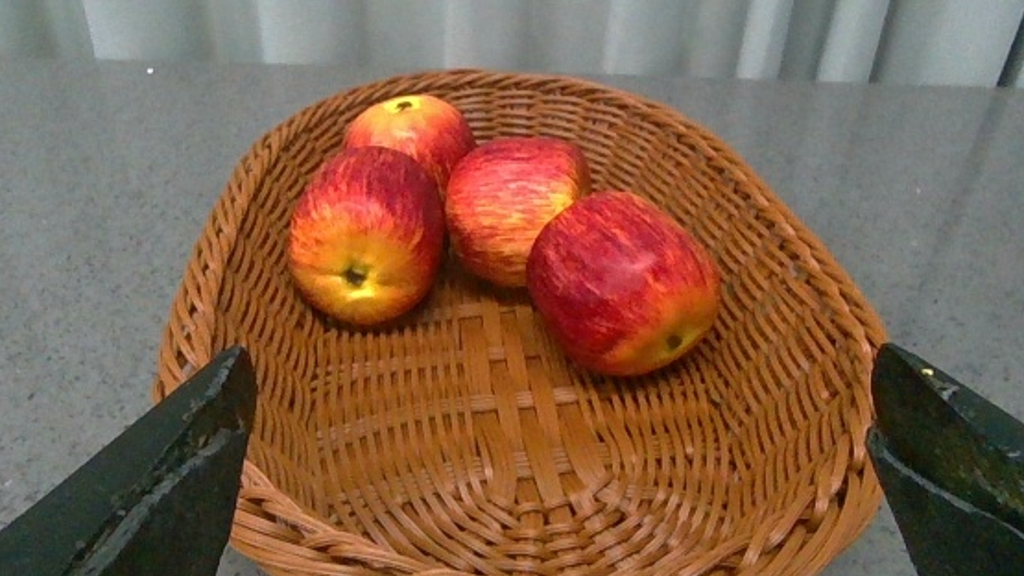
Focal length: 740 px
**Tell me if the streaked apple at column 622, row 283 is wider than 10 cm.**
no

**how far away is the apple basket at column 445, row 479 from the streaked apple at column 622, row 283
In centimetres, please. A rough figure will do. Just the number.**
9

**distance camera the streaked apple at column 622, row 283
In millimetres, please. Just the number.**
264

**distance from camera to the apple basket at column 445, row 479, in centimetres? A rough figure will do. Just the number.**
25

